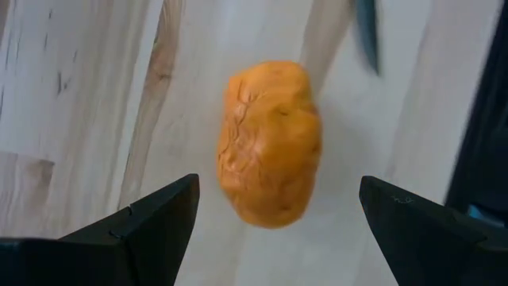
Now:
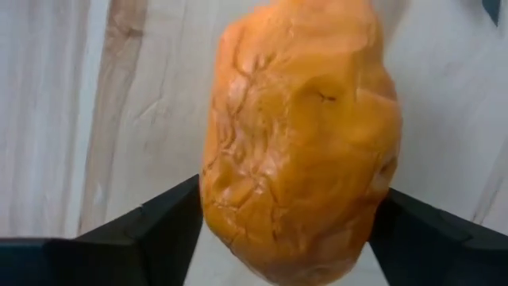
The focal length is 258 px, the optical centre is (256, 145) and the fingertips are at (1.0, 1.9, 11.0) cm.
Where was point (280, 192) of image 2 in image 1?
[263, 160]
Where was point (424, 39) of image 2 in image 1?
[342, 84]
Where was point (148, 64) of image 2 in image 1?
[173, 96]
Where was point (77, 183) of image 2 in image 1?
[118, 178]
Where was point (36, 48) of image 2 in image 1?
[97, 85]
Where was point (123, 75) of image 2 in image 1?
[156, 103]
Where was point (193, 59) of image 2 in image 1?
[202, 94]
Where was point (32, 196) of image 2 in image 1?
[83, 189]
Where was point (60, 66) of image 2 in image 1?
[113, 97]
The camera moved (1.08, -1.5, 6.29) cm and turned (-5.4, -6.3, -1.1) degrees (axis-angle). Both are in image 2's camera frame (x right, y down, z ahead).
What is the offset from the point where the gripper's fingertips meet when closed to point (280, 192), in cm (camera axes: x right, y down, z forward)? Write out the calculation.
Match in image 1: (263, 160)
Lens distortion: small
Without the rotation = (263, 160) rotated by (5.4, 6.3, 1.1) degrees = (292, 136)
Parallax in y = 136 - 192 = -56 px
Pixels from centre = 136 - 145 = -9 px
Depth = (focal length * move down - pixels from centre * move ahead) / parallax = (258 * (-1.5) - (-9) * 6.29) / (-56) = (-387 - (-56.61)) / (-56) = -330.39 / (-56) = 5.9 cm
Right of the camera = (x - centre x) * depth / focal length = (280 - 256) * 5.9 / 258 = 0.5 cm
Down from the camera = (y - centre y) * depth / focal length = (192 - 145) * 5.9 / 258 = 1.1 cm
From the fingertips = (right, down, depth) - fingertips = (0.5, 1.1, 5.9) - (1.0, 1.9, 11.0) = (-0.5, -0.8, -5.1) cm
Between the fingers? no
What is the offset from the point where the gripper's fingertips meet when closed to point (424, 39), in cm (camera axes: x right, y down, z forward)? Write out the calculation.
Match in image 1: (342, 84)
Lens distortion: small
Without the rotation = (342, 84) rotated by (5.4, 6.3, 1.1) degrees = (379, 56)
Parallax in x = 379 - 424 = -45 px
Pixels from centre = 379 - 256 = 123 px
Depth = (focal length * move right - pixels from centre * move ahead) / parallax = (258 * 1.08 - 123 * 6.29) / (-45) = (278.64 - 773.67) / (-45) = -495.03 / (-45) = 11.0 cm
Right of the camera ~ 7.3 cm
Down from the camera ~ -4.6 cm
From the fingertips = (right, down, depth) - fingertips = (7.3, -4.6, 11.0) - (1.0, 1.9, 11.0) = (6.3, -6.5, 0.0) cm
Between the fingers? no
